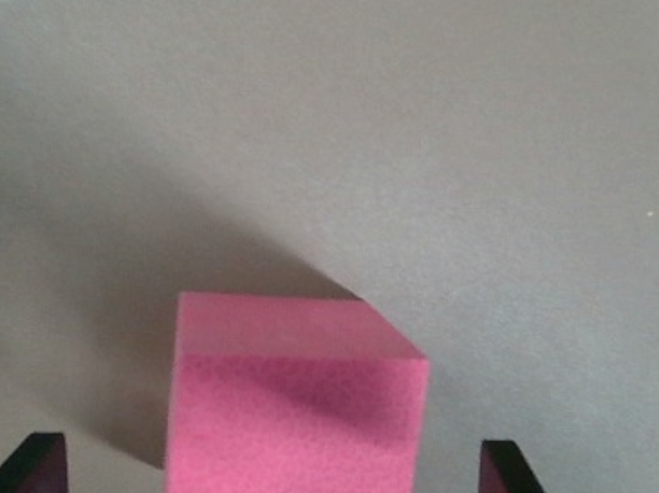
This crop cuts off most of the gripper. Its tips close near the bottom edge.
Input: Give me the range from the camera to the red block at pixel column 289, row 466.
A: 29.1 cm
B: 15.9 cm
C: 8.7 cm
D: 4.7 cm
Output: B
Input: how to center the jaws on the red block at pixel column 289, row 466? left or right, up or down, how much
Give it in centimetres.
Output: 0.4 cm right, then 0.4 cm up
